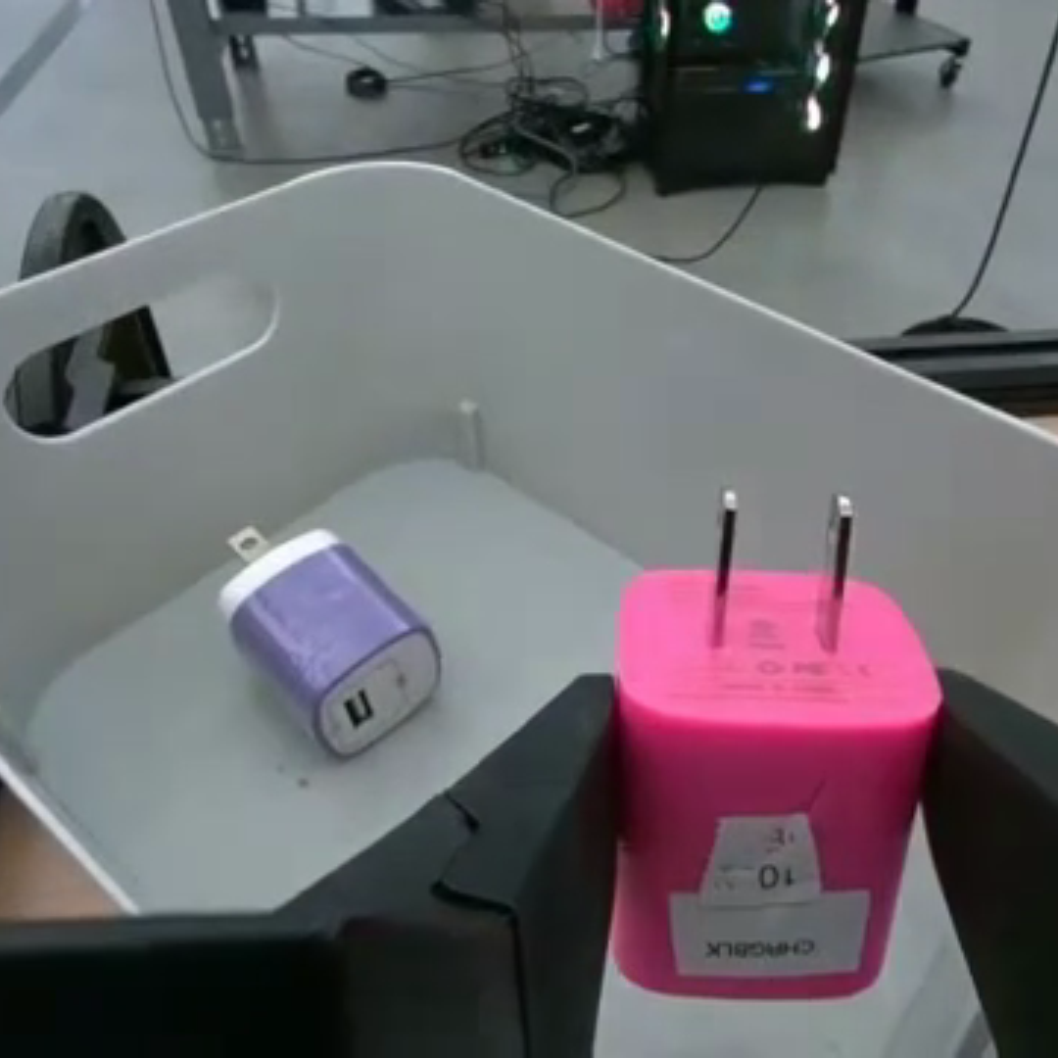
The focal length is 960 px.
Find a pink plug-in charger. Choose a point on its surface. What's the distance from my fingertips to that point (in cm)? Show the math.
Where the fingertips would meet: pixel (763, 705), depth ≈ 11.0 cm
Pink plug-in charger: pixel (774, 671), depth ≈ 10.2 cm
Forward = object depth - fingertip depth = 10.2 - 11.0 = -0.8 cm
Right of the fingertips ≈ 0.1 cm
Down from the fingertips ≈ -0.5 cm
Distance = sqrt(forward^2 + right^2 + down^2) = sqrt((-0.8)^2 + 0.1^2 + (-0.5)^2) = 0.9 cm
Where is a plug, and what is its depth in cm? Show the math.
Position in the image: (330, 633)
Edge pixels: (264, 675), (377, 577)
Span in pixels = sqrt((377 - 264)^2 + (675 - 577)^2) = 150 px
Physical span ≈ 2.9 cm
Distance = focal length * physical span / span in pixels = 960 * 2.9 / 150 = 18.6 cm
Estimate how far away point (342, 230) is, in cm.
21.6
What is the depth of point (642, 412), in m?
0.216
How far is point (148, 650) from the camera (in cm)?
21.5
